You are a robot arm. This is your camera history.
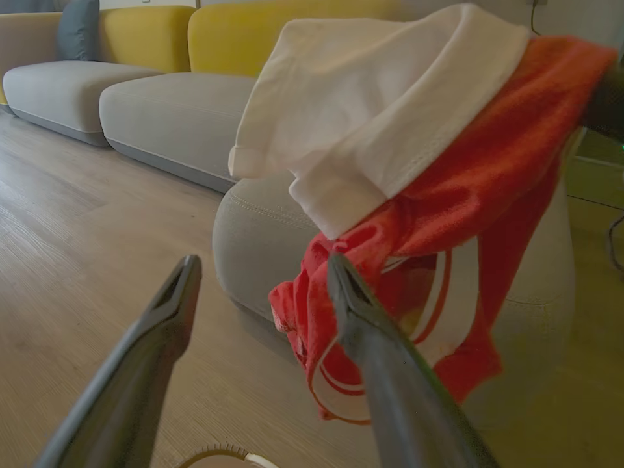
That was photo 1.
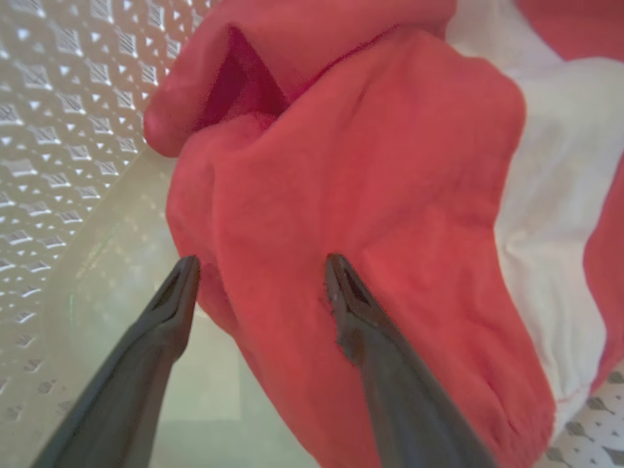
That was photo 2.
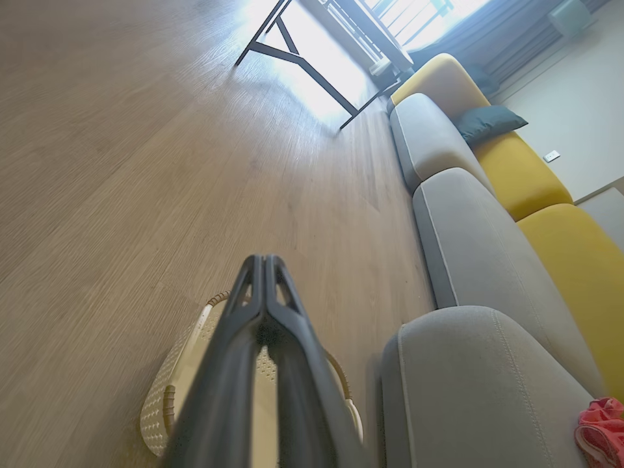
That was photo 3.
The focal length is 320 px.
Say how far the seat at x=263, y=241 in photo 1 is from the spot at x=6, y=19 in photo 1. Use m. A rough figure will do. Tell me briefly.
About 2.51m.

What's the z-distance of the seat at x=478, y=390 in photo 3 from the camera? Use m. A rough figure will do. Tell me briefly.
Looks like 0.62m.

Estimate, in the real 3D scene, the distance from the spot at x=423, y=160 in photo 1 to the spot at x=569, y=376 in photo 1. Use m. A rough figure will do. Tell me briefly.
Around 0.83m, point to point.

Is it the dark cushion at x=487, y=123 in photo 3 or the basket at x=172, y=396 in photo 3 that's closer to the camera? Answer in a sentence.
I'd say the basket.

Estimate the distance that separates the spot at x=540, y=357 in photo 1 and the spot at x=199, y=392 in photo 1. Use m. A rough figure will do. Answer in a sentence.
That's roughly 0.55m.

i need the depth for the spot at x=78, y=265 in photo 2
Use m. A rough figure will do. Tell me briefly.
Estimated at 0.12m.

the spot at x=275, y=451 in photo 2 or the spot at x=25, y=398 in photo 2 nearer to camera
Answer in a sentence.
It looks like the spot at x=25, y=398 in photo 2 is nearer.

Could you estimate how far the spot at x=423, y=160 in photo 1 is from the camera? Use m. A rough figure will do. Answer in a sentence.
The depth is 0.13m.

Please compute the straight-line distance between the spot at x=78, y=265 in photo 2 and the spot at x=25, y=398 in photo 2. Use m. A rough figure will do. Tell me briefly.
Best guess: 0.05m.

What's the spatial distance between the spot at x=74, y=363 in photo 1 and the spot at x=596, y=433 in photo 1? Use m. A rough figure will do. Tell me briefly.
About 1.02m apart.

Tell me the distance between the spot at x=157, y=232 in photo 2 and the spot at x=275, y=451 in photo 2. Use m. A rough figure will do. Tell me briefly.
roughly 0.13m

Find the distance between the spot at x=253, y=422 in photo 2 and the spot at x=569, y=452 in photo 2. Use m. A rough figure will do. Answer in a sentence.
My estimate is 0.13m.

